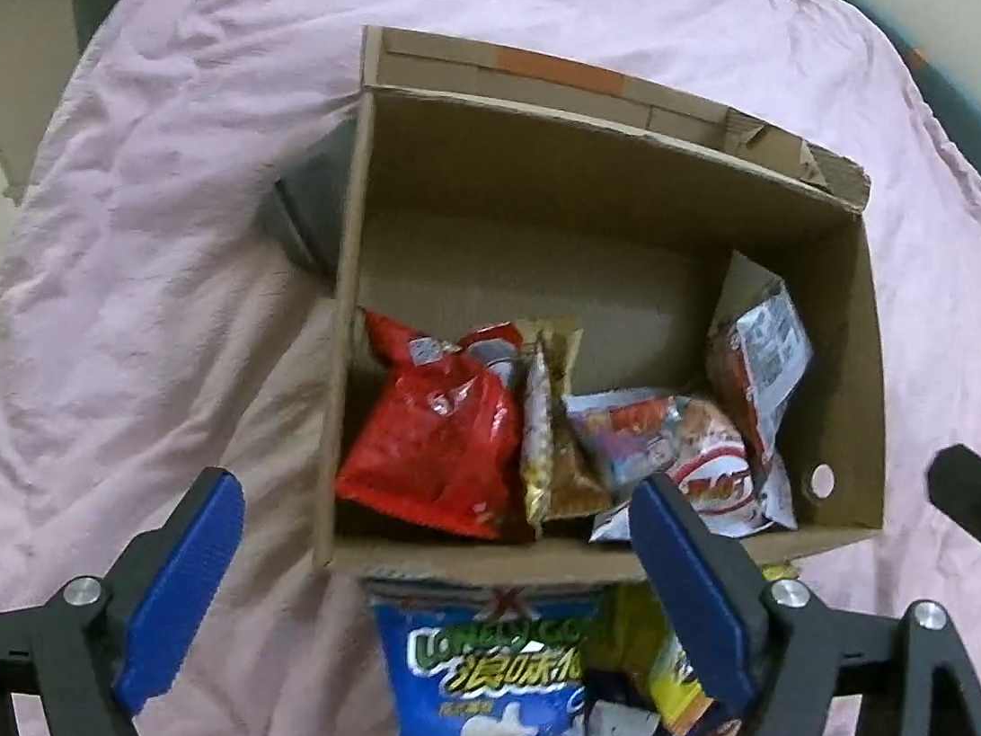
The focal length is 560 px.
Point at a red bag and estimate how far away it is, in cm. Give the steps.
Pixel: (433, 456)
Endpoints: (431, 525), (449, 343)
Size in the image = √((449 - 431)² + (525 - 343)²) = 183 px
Actual size ≈ 7.6 cm
Distance from the camera = focal length · actual size / size in the image = 560 · 7.6 / 183 = 23.3 cm
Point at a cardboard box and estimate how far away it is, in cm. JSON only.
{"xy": [513, 181], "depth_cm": 26.6}
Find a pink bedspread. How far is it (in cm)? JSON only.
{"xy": [159, 342], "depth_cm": 27.9}
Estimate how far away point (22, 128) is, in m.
0.648
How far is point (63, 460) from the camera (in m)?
0.236
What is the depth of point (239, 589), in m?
0.217
